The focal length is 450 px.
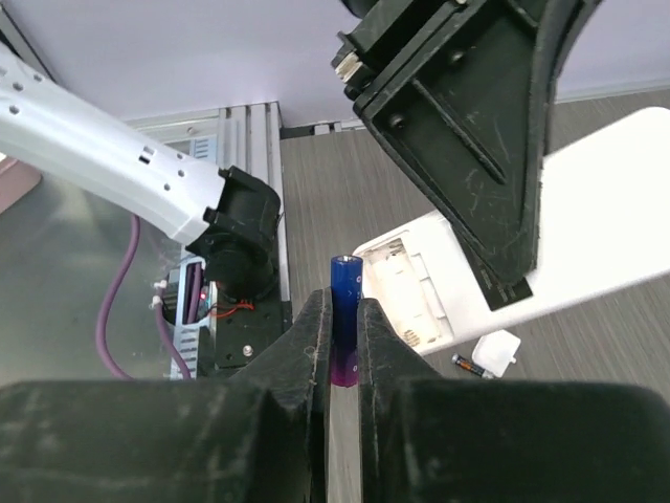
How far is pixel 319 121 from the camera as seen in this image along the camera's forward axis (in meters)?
0.73

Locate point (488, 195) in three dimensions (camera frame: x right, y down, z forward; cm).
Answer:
(5.5, -2.0, 15.9)

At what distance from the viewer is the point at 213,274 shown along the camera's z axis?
0.43 metres

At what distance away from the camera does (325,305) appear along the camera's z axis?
12.8 centimetres

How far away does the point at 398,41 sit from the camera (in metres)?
0.16

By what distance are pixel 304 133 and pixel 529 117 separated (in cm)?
56.2

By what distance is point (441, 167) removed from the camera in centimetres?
16.5

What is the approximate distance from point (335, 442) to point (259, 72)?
0.51m

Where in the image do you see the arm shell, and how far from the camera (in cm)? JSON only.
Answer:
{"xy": [66, 126], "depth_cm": 33.4}

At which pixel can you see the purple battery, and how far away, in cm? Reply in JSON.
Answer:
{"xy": [345, 278], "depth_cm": 13.5}

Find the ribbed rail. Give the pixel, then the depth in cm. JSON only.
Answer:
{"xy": [250, 136], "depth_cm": 66.3}

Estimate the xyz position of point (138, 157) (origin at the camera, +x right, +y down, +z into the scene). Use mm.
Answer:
(-154, -74, 363)

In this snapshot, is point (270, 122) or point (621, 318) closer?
point (621, 318)

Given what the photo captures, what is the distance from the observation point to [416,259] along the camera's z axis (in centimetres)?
18.5

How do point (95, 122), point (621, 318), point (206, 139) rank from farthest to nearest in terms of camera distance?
point (206, 139), point (621, 318), point (95, 122)

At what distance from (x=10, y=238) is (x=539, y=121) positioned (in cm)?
65.6

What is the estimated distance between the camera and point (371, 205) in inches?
22.63

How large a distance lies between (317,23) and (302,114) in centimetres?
14.7

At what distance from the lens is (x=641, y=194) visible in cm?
14.4
